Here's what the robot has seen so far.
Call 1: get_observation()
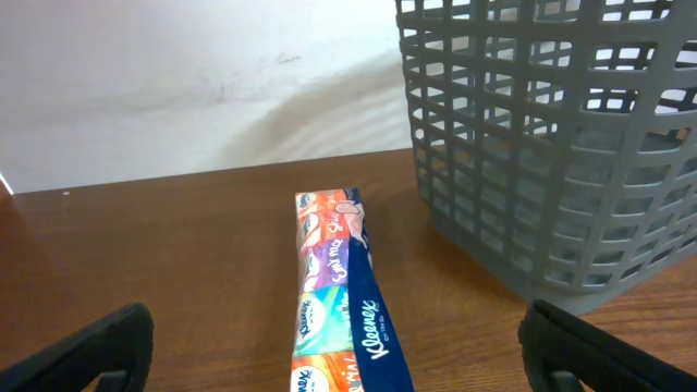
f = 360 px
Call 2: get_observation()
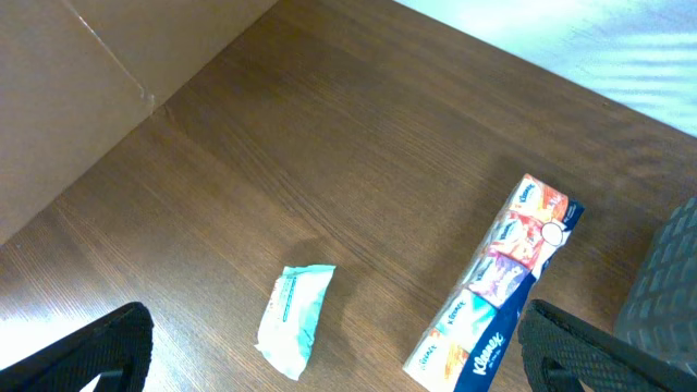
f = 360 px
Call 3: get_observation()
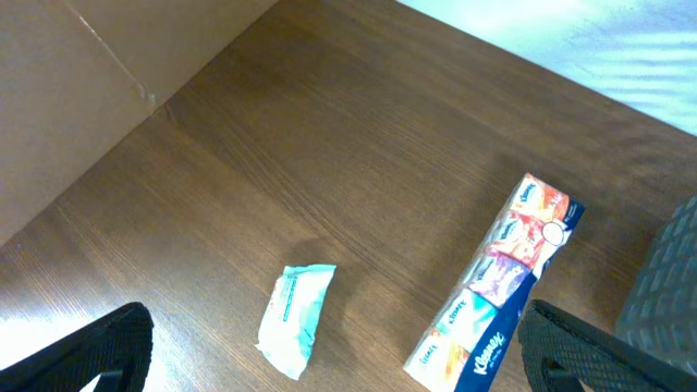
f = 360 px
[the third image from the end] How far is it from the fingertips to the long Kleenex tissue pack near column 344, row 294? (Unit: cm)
About 16.9 centimetres from the long Kleenex tissue pack near column 344, row 294.
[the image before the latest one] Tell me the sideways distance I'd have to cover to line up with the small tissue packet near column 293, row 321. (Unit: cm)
6.1 centimetres left, roughly.
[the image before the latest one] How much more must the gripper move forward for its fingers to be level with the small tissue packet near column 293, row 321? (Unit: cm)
21.5 centimetres.
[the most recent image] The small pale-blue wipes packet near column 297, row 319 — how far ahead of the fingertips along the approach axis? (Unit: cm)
21.7 centimetres from the fingertips.
